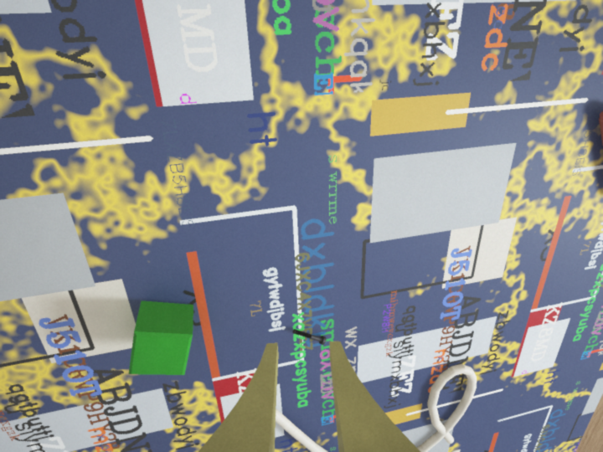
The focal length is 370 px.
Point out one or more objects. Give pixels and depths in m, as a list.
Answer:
- bolt (311,336): 0.242 m
- block (162,338): 0.186 m

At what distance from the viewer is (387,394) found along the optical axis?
0.293 metres

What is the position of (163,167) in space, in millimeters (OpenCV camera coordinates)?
(-66, -28, 178)

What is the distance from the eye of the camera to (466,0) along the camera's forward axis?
0.178m

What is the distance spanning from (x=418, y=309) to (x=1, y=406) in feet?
0.863

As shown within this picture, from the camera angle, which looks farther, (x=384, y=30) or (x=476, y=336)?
(x=476, y=336)

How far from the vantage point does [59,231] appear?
17.9 centimetres

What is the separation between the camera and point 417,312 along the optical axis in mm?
261

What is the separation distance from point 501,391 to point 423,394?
0.268 ft

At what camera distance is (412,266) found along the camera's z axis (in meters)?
0.242

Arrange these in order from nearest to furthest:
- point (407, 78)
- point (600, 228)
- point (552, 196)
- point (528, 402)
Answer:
point (407, 78) < point (552, 196) < point (600, 228) < point (528, 402)

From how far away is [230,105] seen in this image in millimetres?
173

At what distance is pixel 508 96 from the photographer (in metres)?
0.206

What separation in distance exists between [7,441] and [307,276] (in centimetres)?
20.8

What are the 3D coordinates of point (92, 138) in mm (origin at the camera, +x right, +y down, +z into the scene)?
(-93, -39, 165)

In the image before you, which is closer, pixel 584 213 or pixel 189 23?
pixel 189 23

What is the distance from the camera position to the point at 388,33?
0.578ft

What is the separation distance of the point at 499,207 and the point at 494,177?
0.022 m
